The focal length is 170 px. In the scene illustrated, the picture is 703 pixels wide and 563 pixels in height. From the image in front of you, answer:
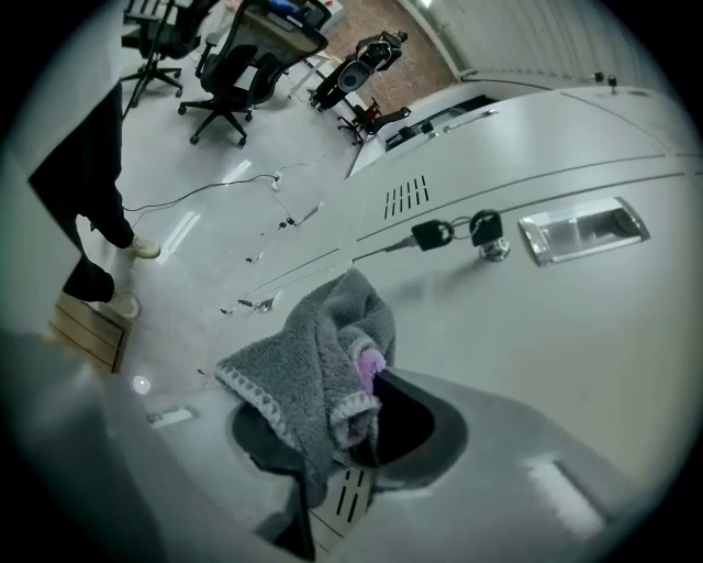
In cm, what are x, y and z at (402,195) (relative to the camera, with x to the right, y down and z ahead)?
(6.7, -11.5, 20.3)

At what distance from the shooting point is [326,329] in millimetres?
94

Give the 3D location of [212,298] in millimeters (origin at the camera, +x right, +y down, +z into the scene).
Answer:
(-792, 101, 770)

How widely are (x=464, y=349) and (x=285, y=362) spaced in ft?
0.318

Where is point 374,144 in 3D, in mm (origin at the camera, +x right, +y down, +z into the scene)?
(371, -2359, 2383)

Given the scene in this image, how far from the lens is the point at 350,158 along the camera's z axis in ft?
7.579

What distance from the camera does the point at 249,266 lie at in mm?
820

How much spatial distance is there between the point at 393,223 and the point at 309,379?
0.176m

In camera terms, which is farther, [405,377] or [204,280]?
[204,280]

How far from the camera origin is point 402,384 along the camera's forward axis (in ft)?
0.241

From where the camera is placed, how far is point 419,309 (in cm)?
11.5

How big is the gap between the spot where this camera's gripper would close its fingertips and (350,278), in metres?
0.057

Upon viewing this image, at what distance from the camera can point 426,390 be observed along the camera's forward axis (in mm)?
65

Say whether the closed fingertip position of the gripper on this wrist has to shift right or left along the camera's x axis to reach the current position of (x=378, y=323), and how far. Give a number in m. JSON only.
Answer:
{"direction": "right", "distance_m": 0.025}

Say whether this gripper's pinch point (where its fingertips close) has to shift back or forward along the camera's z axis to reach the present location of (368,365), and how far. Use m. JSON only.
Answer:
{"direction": "back", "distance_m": 0.021}

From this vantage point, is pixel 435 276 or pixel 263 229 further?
pixel 263 229

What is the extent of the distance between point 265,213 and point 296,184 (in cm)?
49.9

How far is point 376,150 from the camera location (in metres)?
2.376

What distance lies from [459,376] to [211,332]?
1.089 meters

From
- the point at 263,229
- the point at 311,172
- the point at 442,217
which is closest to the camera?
the point at 442,217

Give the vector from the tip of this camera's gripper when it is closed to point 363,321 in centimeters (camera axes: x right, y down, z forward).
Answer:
(1.4, -2.6, 0.2)

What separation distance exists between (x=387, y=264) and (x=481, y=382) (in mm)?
122

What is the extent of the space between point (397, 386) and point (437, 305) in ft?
0.204

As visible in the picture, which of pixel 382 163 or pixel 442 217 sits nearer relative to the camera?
pixel 442 217

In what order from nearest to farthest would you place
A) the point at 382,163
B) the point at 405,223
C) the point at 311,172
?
the point at 405,223 → the point at 382,163 → the point at 311,172

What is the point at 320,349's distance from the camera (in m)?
0.081

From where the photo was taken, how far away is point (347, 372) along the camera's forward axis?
0.073 m
